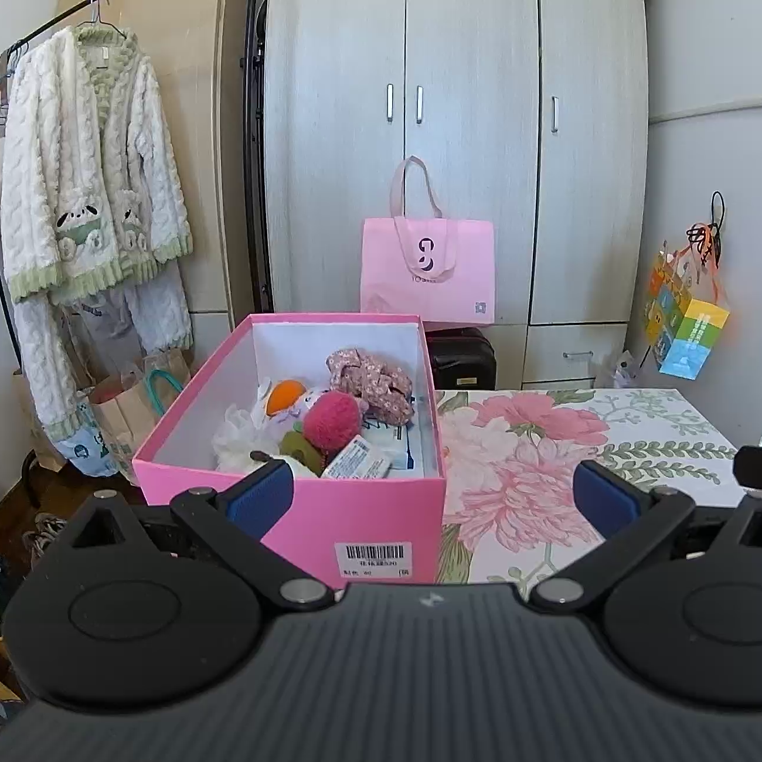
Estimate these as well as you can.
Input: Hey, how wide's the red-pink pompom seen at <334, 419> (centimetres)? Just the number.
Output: 5
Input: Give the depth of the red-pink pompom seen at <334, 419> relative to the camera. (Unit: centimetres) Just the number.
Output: 38
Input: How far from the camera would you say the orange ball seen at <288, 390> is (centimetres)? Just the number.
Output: 48
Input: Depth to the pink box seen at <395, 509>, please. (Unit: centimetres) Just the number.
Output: 25
